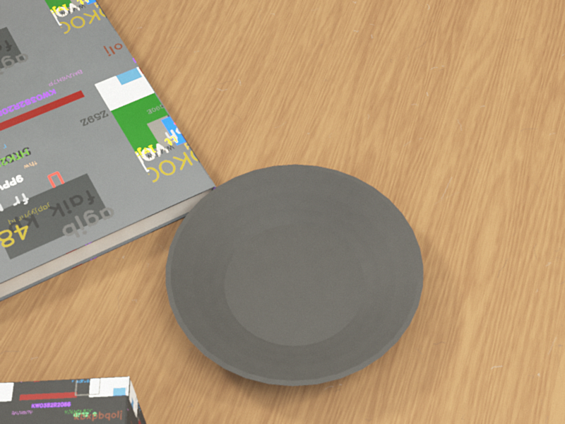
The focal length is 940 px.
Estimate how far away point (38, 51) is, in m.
0.645
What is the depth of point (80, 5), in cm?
67.0
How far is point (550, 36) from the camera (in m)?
0.667
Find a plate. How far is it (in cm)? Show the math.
Pixel: (294, 275)
Opposite edges: (166, 274), (422, 274)
Size in pixels = 422 - 166 = 256 px
Actual size: about 14.6 cm
Depth = focal length * actual size / size in pixels = 940 * 14.6 / 256 = 53.6 cm
